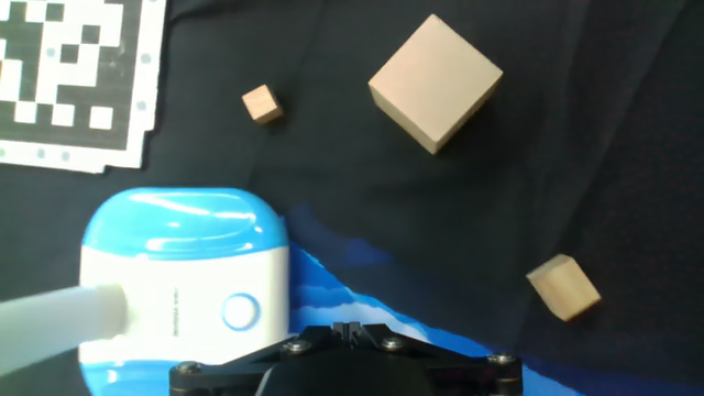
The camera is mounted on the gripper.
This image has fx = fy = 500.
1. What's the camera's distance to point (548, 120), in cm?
Around 36.1 cm
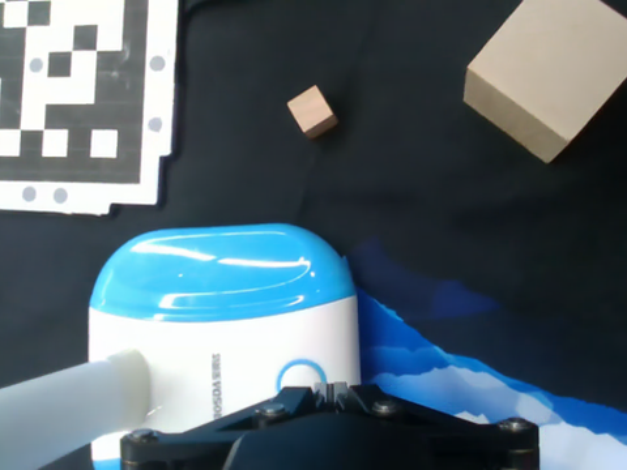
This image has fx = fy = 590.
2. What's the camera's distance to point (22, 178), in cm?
Around 39.0 cm
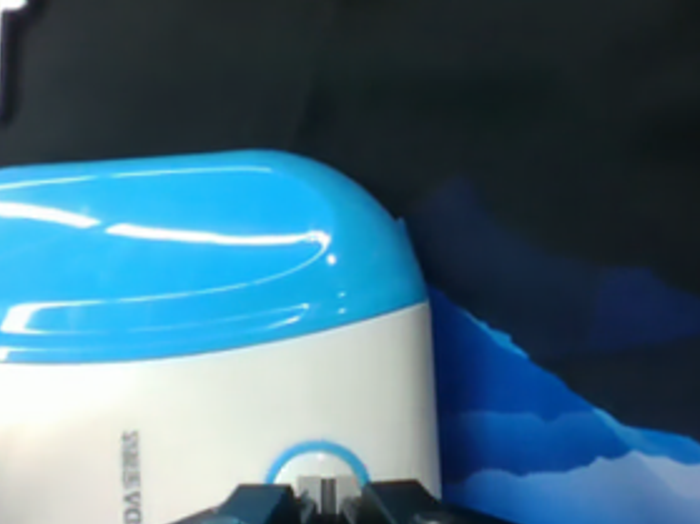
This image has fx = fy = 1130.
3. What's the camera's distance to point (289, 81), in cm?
Around 31.5 cm
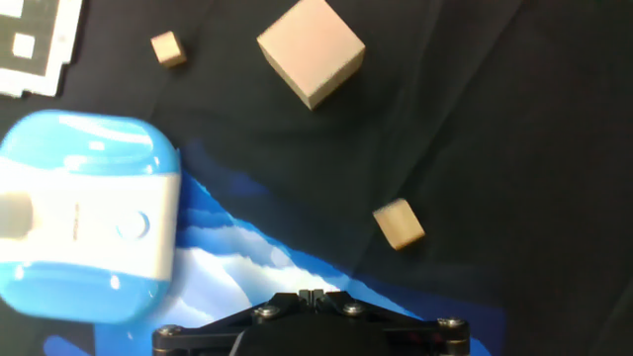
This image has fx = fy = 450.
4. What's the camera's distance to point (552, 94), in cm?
Around 39.2 cm
